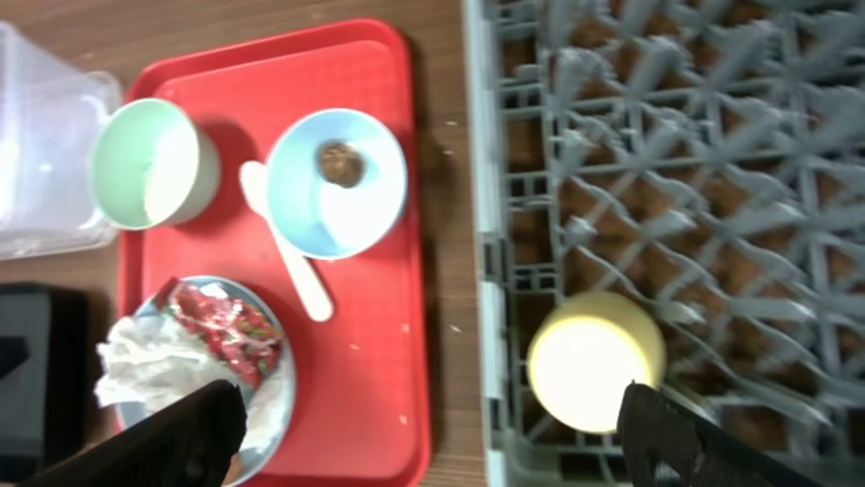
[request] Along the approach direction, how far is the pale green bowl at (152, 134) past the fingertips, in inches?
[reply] about 13.7 in
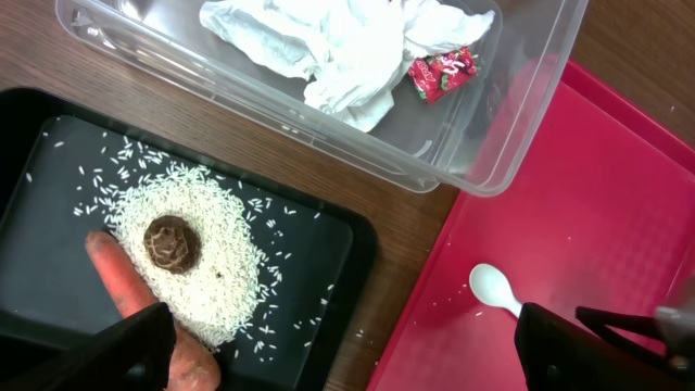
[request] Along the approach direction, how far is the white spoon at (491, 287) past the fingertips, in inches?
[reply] about 7.5 in
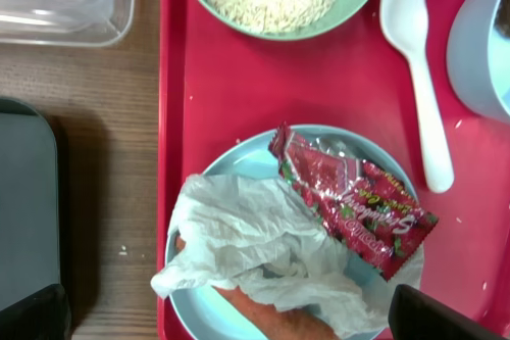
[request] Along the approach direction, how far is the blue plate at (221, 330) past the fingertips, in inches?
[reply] about 4.0 in
